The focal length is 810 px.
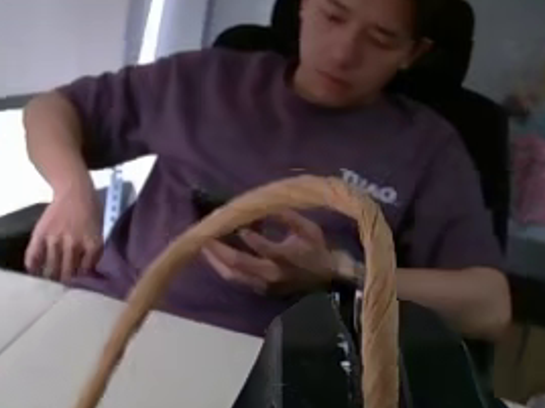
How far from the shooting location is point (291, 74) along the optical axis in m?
1.05

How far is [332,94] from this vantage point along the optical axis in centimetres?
99.1

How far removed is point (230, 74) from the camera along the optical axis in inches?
41.79

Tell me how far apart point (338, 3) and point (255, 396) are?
2.919 ft

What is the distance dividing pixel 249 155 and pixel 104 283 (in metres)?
0.24

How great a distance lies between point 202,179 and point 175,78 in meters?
0.14

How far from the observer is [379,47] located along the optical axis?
37.08 inches

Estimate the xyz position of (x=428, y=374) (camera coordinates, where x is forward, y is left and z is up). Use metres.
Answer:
(0.072, -0.014, -0.015)

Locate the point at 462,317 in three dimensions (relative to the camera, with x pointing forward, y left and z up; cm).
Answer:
(98.2, -23.3, -14.0)

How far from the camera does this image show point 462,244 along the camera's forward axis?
1.03 meters

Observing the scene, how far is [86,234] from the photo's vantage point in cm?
88.4

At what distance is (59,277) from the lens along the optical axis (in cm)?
87.5

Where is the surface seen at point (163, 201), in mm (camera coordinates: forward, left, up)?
(1006, 135, 2)

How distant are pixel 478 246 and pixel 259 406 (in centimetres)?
99.7

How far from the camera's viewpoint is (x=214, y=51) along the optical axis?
109.4 centimetres

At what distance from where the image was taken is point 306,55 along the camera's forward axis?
3.214 feet

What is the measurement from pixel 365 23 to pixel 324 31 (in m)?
0.05
